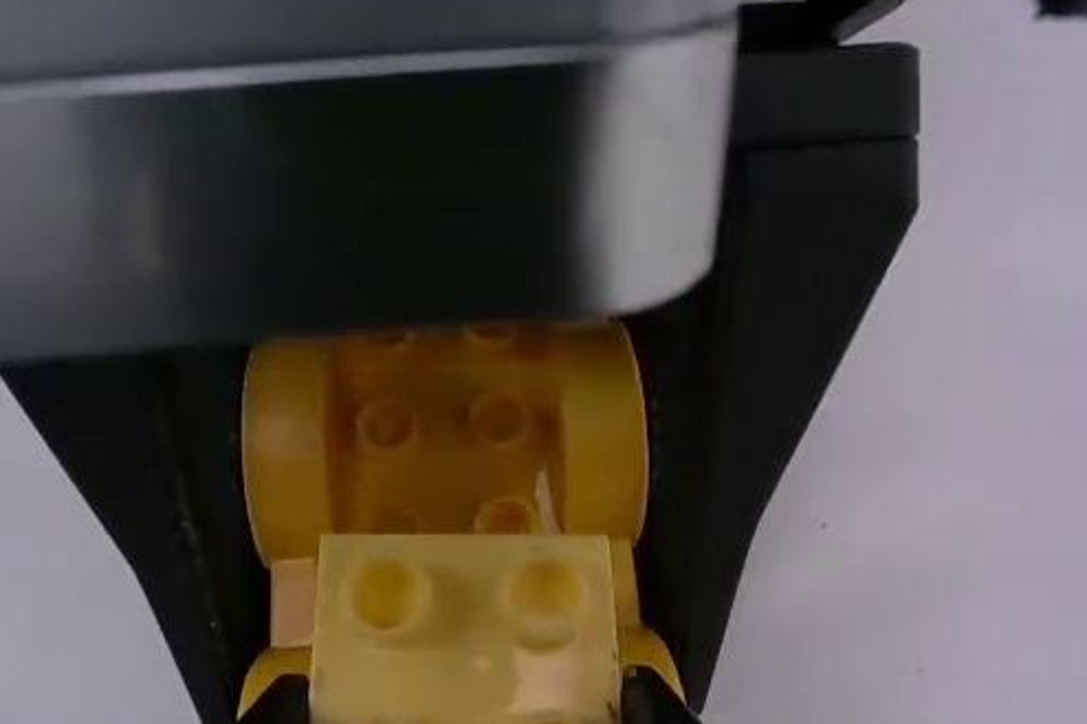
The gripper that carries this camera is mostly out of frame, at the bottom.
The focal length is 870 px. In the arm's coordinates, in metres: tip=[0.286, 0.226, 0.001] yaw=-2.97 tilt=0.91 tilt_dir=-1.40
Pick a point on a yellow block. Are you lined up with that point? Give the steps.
Yellow block: at (467, 703)
Going straight down, the gripper lands at: (464, 720)
Error right in the image ≈ 0.001 m
Error up in the image ≈ 0.001 m
Image right, in the arm's axes = (cos(yaw), sin(yaw)) = (cos(-2.97), sin(-2.97)) = (-0.985, -0.171)
Image up, in the arm's axes = (-sin(yaw), cos(yaw)) = (0.171, -0.985)
Move = error right × image right + error up × image up = 0.001 × (-0.985, -0.171) + 0.001 × (0.171, -0.985) = (-0.001, -0.001) m
Target = tip + move = (0.286, 0.226) + (-0.001, -0.001) = (0.285, 0.225) m
Length of the move = √((-0.001)² + (-0.001)²) = 0.001 m
Lined up (within 0.02 m)? 0.001 < 0.02, so yes
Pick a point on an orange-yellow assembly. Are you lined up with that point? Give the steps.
Orange-yellow assembly: at (436, 423)
Going straight down, the gripper lands at: (464, 720)
Error right in the image ≈ -0.003 m
Error up in the image ≈ 0.034 m
Image right, in the arm's axes = (cos(yaw), sin(yaw)) = (cos(-2.97), sin(-2.97)) = (-0.985, -0.171)
Image up, in the arm's axes = (-sin(yaw), cos(yaw)) = (0.171, -0.985)
Move = error right × image right + error up × image up = -0.003 × (-0.985, -0.171) + 0.034 × (0.171, -0.985) = (0.009, -0.033) m
Target = tip + move = (0.286, 0.226) + (0.009, -0.033) = (0.295, 0.193) m
Length of the move = √(0.009² + (-0.033)²) = 0.034 m
Lined up (within 0.02 m)? 0.034 ≥ 0.02, so no
